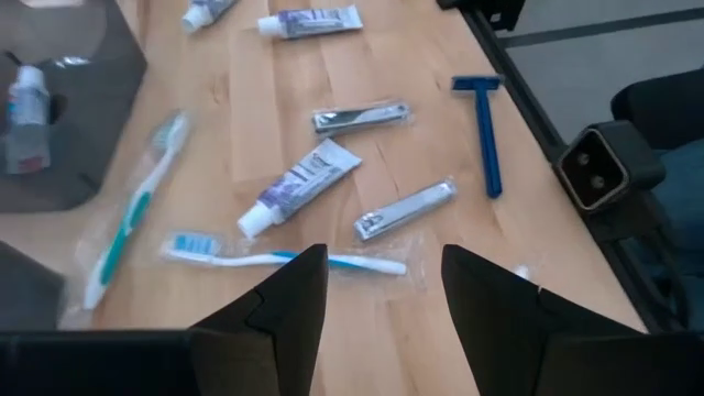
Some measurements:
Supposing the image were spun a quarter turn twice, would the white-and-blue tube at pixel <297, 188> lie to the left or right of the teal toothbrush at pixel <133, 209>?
left

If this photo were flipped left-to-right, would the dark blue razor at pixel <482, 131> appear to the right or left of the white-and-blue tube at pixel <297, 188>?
left

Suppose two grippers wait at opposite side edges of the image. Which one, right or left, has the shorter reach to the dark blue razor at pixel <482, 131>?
right

